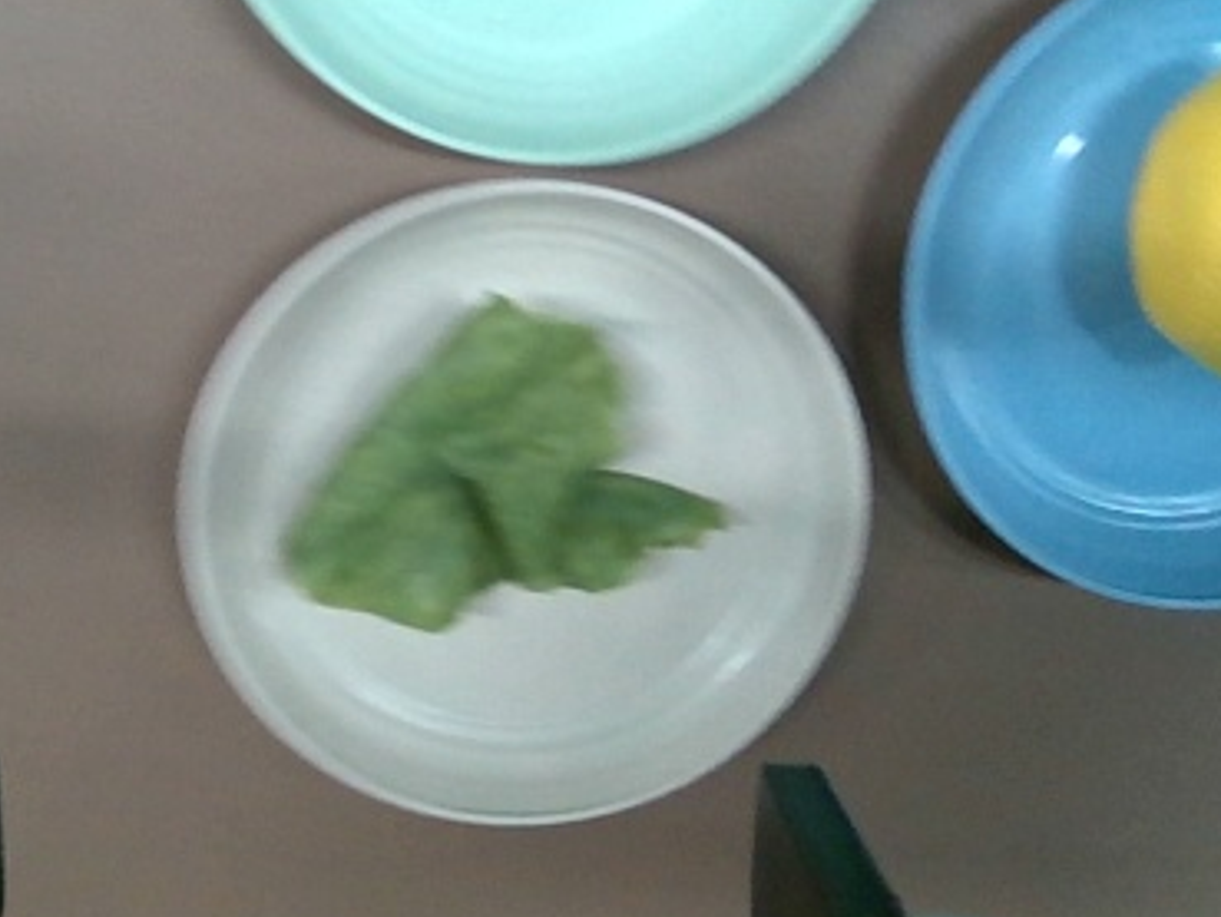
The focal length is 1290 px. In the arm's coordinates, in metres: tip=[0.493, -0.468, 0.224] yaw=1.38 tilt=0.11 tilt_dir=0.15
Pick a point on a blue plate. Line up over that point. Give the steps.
Blue plate: pixel (1153, 481)
Spot straight below the gripper: (396, 420)
Error right in the image: about 0.232 m
Error up in the image: about -0.031 m
Image right, in the arm's axes = (cos(yaw), sin(yaw)) = (cos(1.38), sin(1.38)) = (0.190, 0.982)
Image up, in the arm's axes = (-sin(yaw), cos(yaw)) = (-0.982, 0.190)
Move = error right * image right + error up * image up = 0.232 * (0.190, 0.982) + (-0.031) * (-0.982, 0.190) = (0.075, 0.222) m
Goal = tip + move = (0.493, -0.468) + (0.075, 0.222) = (0.568, -0.246) m
Length of the move = sqrt(0.075^2 + 0.222^2) = 0.234 m
Lined up to begin with (within 0.02 m)? 0.234 >= 0.02, so no
